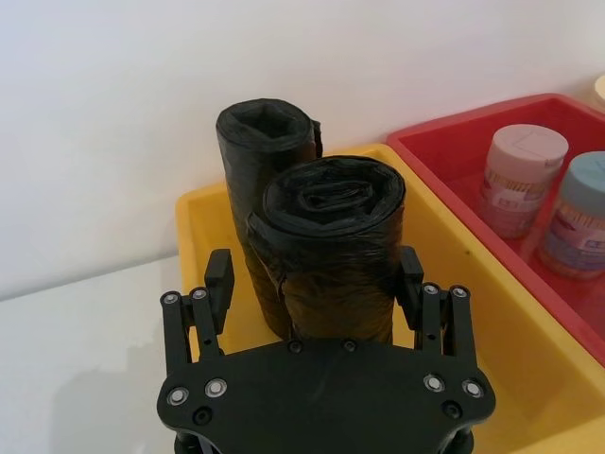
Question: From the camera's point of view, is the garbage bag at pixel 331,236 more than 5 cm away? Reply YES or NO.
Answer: YES.

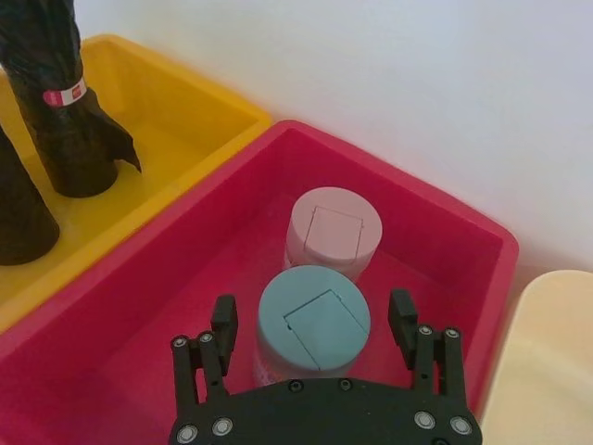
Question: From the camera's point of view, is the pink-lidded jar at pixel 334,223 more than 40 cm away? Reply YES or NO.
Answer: NO.

